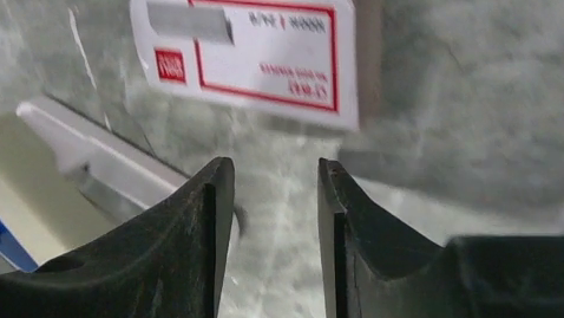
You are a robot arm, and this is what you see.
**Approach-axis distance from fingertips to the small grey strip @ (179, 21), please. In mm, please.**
26 mm

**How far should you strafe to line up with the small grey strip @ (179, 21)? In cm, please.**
Left 2.6 cm

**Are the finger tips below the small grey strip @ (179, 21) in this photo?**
Yes

